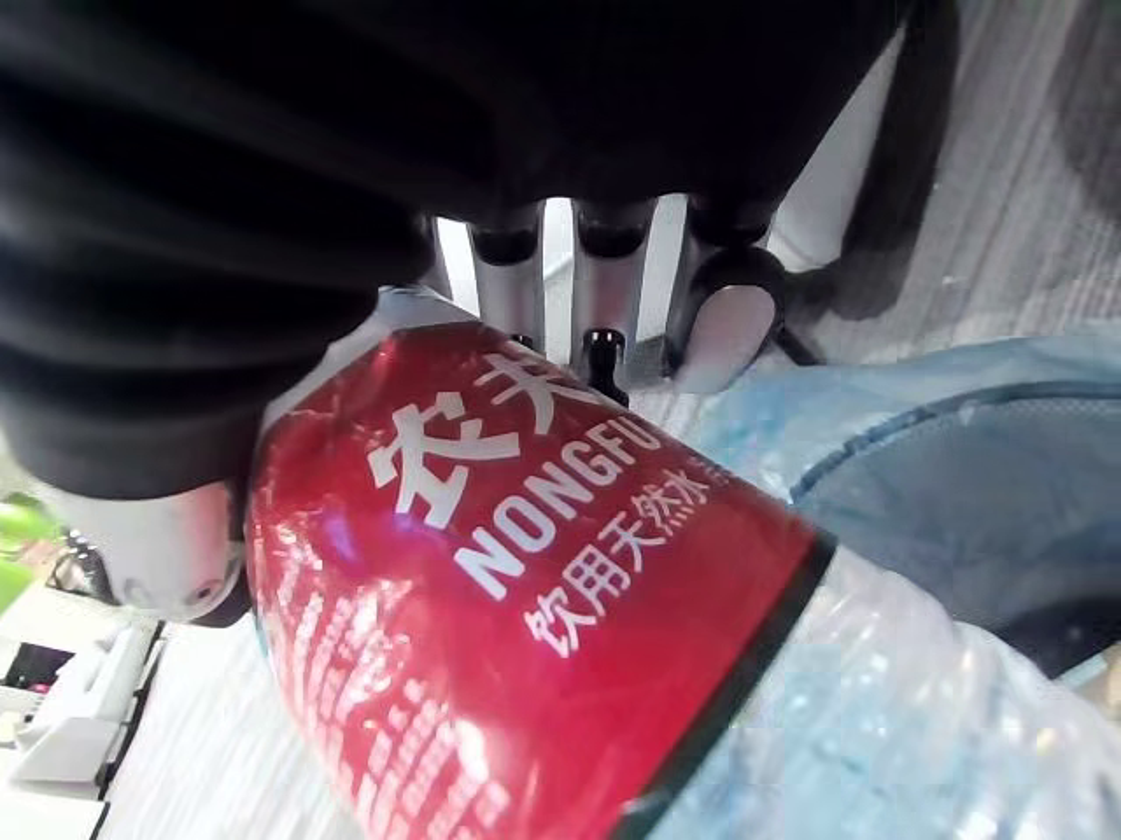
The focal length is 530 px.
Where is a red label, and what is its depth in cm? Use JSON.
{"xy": [512, 585], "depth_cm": 6.1}
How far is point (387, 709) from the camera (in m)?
0.063
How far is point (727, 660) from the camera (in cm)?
5.7
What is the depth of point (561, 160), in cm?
6.1
